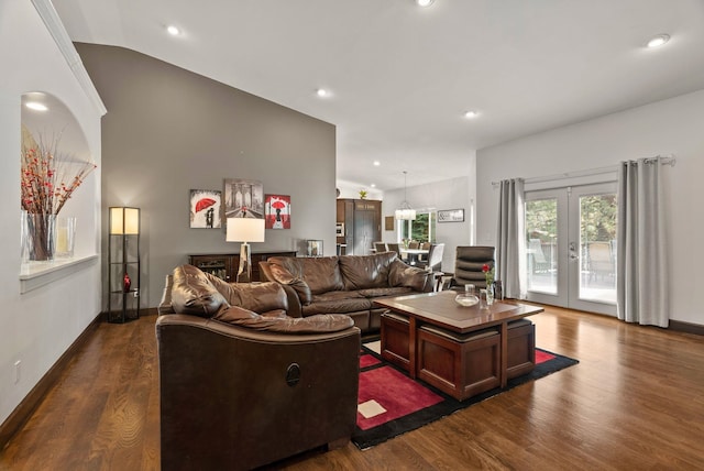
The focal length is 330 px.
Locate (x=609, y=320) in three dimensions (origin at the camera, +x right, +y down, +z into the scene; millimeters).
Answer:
(3558, 1176, 4574)

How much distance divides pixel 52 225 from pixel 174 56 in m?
3.04

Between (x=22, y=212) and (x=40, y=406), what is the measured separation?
153cm

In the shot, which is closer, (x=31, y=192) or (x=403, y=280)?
(x=31, y=192)

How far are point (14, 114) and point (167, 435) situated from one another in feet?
7.30

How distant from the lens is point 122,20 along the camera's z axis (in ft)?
13.5

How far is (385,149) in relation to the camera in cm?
734

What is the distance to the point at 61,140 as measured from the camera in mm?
3834

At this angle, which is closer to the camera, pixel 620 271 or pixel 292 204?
pixel 620 271

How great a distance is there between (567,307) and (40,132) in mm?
7424

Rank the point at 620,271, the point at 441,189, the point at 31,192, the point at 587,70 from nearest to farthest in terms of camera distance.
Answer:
the point at 31,192 → the point at 587,70 → the point at 620,271 → the point at 441,189

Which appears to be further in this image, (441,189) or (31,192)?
(441,189)

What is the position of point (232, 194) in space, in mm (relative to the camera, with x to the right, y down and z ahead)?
(-1981, -685, 5504)

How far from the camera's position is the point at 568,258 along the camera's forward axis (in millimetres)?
5238

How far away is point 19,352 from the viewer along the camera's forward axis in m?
2.16

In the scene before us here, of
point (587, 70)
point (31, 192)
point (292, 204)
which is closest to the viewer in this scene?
point (31, 192)

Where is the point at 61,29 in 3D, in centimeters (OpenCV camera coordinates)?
(-243, -173, 278)

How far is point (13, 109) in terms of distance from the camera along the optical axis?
210 cm

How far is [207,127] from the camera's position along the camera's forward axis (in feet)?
17.5

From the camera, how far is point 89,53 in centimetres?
456

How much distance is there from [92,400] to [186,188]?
345 centimetres

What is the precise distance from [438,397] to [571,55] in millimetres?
3606

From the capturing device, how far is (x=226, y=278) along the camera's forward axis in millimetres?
5152
